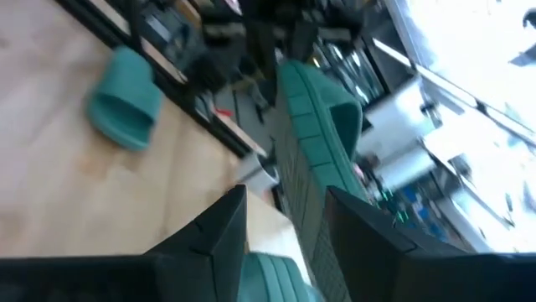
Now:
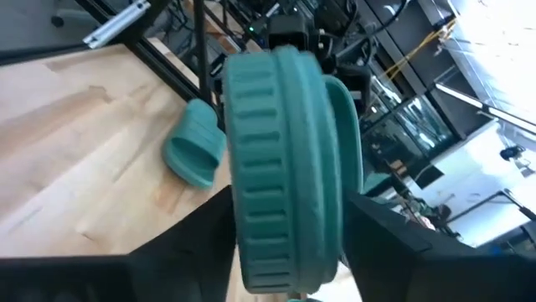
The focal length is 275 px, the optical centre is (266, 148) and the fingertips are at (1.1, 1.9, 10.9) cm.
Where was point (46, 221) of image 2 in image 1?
out of view
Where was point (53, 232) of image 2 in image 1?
out of view
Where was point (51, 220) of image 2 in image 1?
out of view
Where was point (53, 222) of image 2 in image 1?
out of view
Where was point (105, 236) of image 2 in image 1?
[21, 210]
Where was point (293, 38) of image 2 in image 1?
out of view
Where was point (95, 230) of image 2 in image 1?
[7, 203]
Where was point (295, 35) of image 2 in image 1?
out of view
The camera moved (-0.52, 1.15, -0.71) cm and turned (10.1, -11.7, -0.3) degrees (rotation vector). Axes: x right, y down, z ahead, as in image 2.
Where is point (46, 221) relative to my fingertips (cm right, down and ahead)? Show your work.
Match in image 1: out of view, so can't triangulate
Estimated depth ≈ 25.5 cm
Right of the camera ≈ -20.7 cm
Down from the camera ≈ 6.9 cm
Offset = (right, down, depth) - fingertips = (-20.7, 6.9, 25.5) - (1.1, 1.9, 10.9) = (-21.8, 5.0, 14.6) cm
Between the fingers? no
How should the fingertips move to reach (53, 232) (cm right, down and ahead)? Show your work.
Match in image 1: out of view, so can't triangulate
Estimated depth ≈ 25.4 cm
Right of the camera ≈ -20.0 cm
Down from the camera ≈ 7.9 cm
Offset = (right, down, depth) - fingertips = (-20.0, 7.9, 25.4) - (1.1, 1.9, 10.9) = (-21.1, 6.0, 14.5) cm
Between the fingers? no
